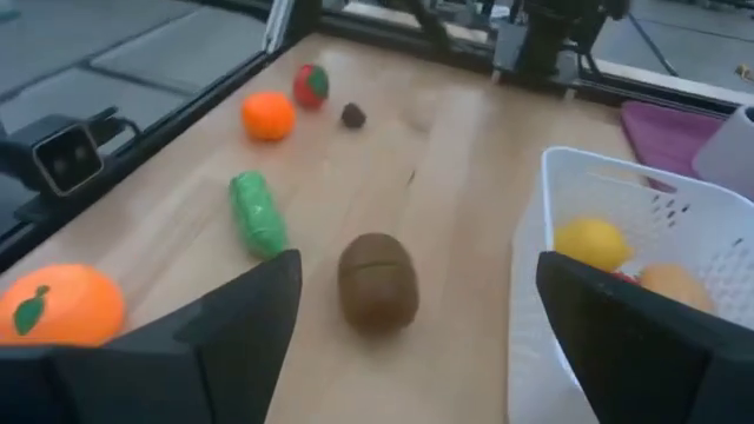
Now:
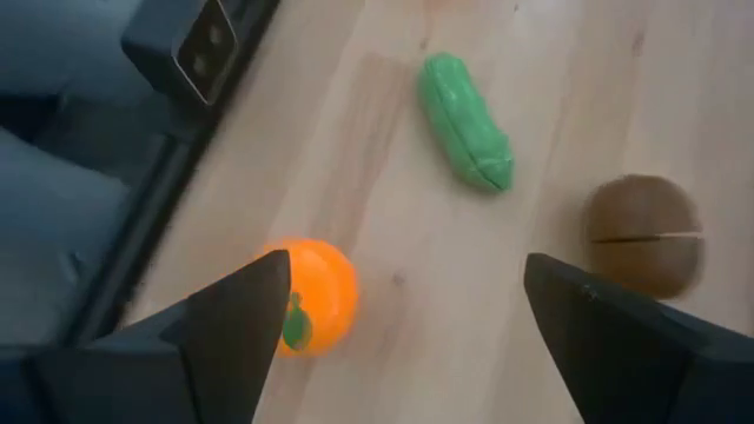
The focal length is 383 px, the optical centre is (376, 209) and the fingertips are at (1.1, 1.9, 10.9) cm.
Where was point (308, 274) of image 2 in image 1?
[65, 278]
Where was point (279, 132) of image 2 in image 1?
[119, 221]
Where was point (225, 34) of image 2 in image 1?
[90, 155]
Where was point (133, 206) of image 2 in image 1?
out of view
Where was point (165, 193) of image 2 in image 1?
[2, 250]
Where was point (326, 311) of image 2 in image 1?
[65, 302]
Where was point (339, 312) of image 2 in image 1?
[76, 305]
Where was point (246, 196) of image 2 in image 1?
[69, 259]
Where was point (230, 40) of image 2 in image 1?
[95, 161]
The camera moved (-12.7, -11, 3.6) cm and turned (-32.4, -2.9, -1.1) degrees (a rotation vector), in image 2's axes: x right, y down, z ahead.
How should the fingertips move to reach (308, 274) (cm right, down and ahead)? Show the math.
Same point in image 1: (65, 278)
Lens distortion: small
Without the rotation = (65, 278) rotated by (32.4, 2.9, 1.1) degrees = (78, 48)
Parallax in x = 78 - 308 = -230 px
Pixels from centre = 78 - 376 = -298 px
Depth = (focal length * move right - pixels from centre * move ahead) / parallax = (383 * (-12.7) - (-298) * 3.6) / (-230) = (-4864.1 - (-1072.8)) / (-230) = -3791.3 / (-230) = 16.5 cm
Right of the camera = (x - centre x) * depth / focal length = (308 - 376) * 16.5 / 383 = -2.9 cm
Down from the camera = (y - centre y) * depth / focal length = (274 - 209) * 16.5 / 383 = 2.8 cm
From the fingertips = (right, down, depth) - fingertips = (-2.9, 2.8, 16.5) - (1.1, 1.9, 10.9) = (-4.0, 0.9, 5.6) cm
Would closing now pinch that exact spot? no
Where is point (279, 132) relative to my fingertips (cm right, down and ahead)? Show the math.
Same point in image 1: (119, 221)
Lens distortion: small
Without the rotation = (119, 221) rotated by (32.4, 2.9, 1.1) degrees = (110, -20)
Parallax in x = 110 - 279 = -169 px
Pixels from centre = 110 - 376 = -266 px
Depth = (focal length * move right - pixels from centre * move ahead) / parallax = (383 * (-12.7) - (-266) * 3.6) / (-169) = (-4864.1 - (-957.6)) / (-169) = -3906.5 / (-169) = 23.1 cm
Right of the camera = (x - centre x) * depth / focal length = (279 - 376) * 23.1 / 383 = -5.9 cm
Down from the camera = (y - centre y) * depth / focal length = (132 - 209) * 23.1 / 383 = -4.6 cm
From the fingertips = (right, down, depth) - fingertips = (-5.9, -4.6, 23.1) - (1.1, 1.9, 10.9) = (-7.0, -6.5, 12.2) cm
Would closing now pinch that exact spot? no
